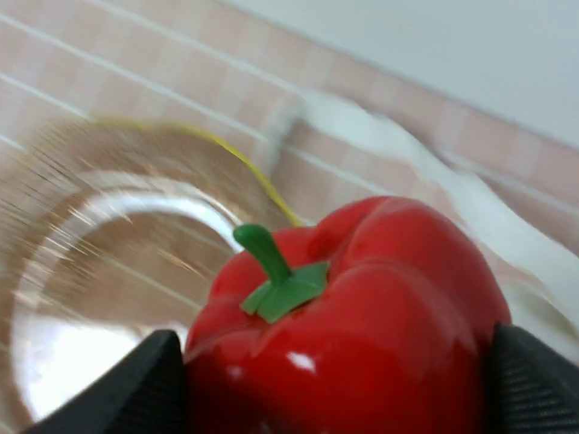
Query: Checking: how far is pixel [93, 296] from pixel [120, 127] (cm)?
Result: Approximately 10.8 cm.
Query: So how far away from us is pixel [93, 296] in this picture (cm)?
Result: That's 33.1 cm.
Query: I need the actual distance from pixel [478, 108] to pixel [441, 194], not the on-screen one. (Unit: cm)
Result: Close to 6.3 cm.
